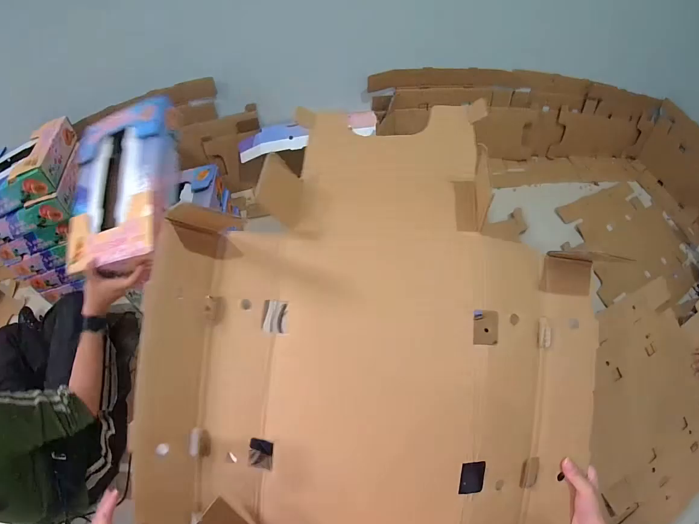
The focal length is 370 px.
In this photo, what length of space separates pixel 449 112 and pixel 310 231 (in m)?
0.277

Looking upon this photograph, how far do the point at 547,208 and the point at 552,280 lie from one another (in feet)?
3.335

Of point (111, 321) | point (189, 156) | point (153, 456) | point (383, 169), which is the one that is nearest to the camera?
point (153, 456)

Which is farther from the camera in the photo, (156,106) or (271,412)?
(156,106)

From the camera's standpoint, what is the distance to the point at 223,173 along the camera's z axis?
4.185 feet

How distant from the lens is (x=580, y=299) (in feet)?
1.400

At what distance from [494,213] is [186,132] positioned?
114.9cm

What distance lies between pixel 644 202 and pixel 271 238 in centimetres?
185.2

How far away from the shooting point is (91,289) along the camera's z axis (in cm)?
64.1

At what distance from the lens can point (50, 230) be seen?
848 mm

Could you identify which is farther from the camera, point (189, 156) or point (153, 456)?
point (189, 156)

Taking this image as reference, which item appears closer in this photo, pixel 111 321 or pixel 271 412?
pixel 271 412

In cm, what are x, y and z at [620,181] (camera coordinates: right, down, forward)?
(137.1, -43.0, 147.4)

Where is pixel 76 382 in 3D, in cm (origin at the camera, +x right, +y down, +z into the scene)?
(-58.8, 25.0, 60.3)

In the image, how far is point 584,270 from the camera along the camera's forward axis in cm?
43.8

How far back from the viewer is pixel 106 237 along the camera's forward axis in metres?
0.647

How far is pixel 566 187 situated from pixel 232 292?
4.992ft

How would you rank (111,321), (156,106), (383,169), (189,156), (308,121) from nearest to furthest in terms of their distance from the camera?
(383,169) < (308,121) < (156,106) < (111,321) < (189,156)

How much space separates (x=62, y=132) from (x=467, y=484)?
1211 millimetres

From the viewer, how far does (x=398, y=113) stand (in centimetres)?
126.1

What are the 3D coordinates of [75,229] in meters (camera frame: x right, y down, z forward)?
(-0.614, -0.085, 0.664)

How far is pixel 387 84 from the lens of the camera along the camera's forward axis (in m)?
1.176

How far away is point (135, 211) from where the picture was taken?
25.71 inches
